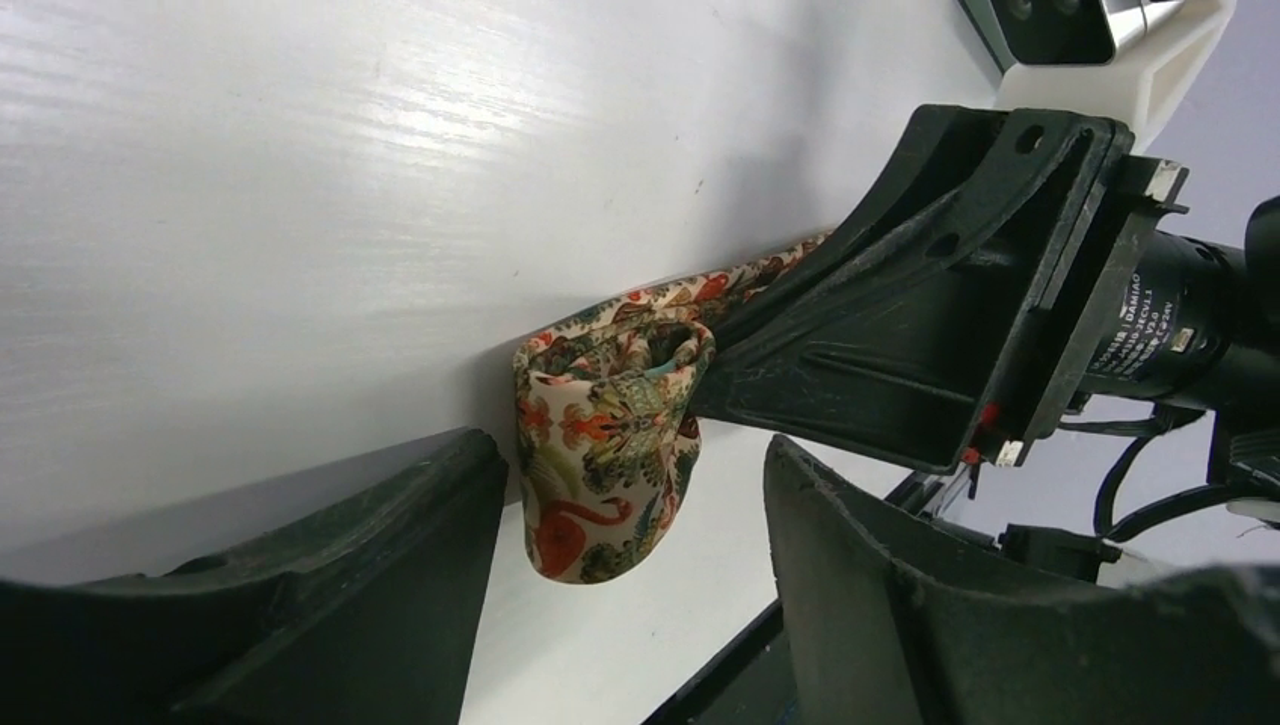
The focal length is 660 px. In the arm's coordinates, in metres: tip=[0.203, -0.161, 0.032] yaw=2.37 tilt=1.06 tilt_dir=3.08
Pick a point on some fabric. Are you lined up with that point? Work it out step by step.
Fabric: at (584, 354)
Going straight down, the gripper lands at: (628, 442)
Gap right in the image ≈ 0.002 m
Gap up in the image ≈ 0.018 m
Image right, in the arm's axes = (cos(yaw), sin(yaw)) = (cos(2.37), sin(2.37)) = (-0.717, 0.697)
Image up, in the arm's axes = (-sin(yaw), cos(yaw)) = (-0.697, -0.717)
Move = gap right * image right + gap up * image up = 0.002 * (-0.717, 0.697) + 0.018 * (-0.697, -0.717) = (-0.014, -0.012) m
Target = tip + move = (0.203, -0.161) + (-0.014, -0.012) = (0.189, -0.173) m
Length of the move = sqrt((-0.014)^2 + (-0.012)^2) = 0.018 m
Lined up (within 0.02 m)? 0.018 < 0.02, so yes
